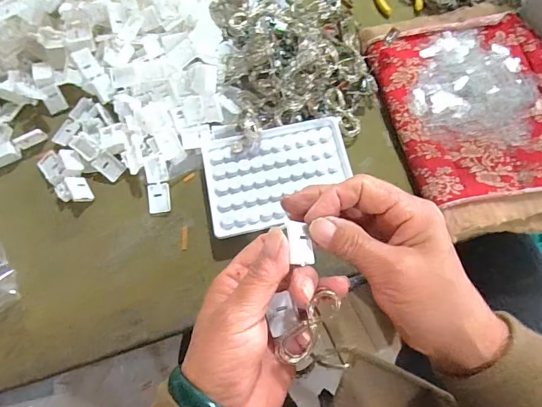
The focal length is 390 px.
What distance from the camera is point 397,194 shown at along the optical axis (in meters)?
0.24

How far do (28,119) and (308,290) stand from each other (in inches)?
13.97

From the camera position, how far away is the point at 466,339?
21.5cm

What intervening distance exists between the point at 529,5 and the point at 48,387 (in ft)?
3.90

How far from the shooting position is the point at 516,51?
1.275ft

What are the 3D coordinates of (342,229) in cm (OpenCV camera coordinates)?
(4.3, 1.6, 23.8)

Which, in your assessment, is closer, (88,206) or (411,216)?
(411,216)

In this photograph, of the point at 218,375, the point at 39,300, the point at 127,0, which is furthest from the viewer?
the point at 127,0

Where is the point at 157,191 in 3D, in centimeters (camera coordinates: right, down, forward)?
(-10.7, -1.1, 36.8)

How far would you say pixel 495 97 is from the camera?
37.2cm

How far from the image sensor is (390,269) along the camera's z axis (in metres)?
0.22

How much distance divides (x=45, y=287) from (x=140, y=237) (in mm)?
93

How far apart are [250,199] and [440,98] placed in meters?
0.21

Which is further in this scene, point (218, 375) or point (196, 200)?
point (196, 200)

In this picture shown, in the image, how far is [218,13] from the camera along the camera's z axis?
15.95 inches

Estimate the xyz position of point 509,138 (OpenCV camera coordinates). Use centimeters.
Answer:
(22.1, -6.0, 36.1)

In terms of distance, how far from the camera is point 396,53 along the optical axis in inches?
15.55

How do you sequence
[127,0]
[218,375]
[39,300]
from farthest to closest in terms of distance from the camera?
1. [127,0]
2. [39,300]
3. [218,375]

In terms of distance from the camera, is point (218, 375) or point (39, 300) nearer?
point (218, 375)

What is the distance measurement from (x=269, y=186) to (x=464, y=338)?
7.79 inches

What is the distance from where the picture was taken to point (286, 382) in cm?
25.0

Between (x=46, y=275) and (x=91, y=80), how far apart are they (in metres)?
0.19

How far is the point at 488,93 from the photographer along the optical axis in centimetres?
37.3
